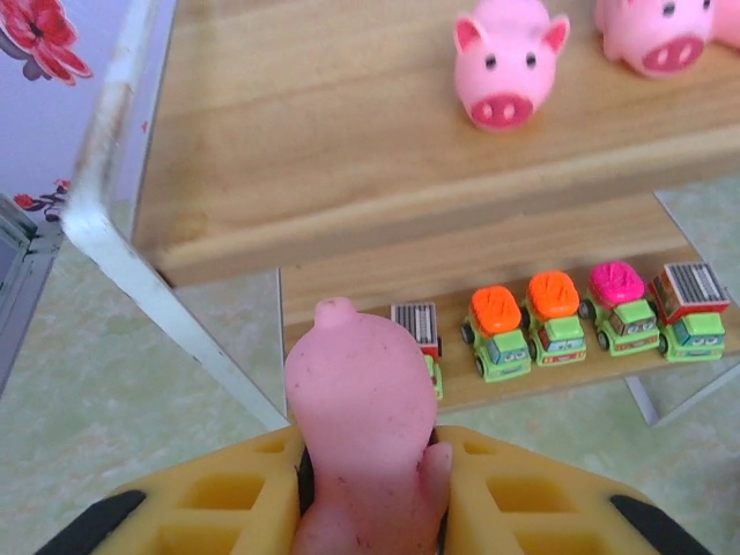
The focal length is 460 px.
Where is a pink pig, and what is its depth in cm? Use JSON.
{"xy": [510, 43], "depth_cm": 12.9}
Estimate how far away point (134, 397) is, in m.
0.473
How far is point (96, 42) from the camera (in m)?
0.476
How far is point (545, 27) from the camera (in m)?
0.130
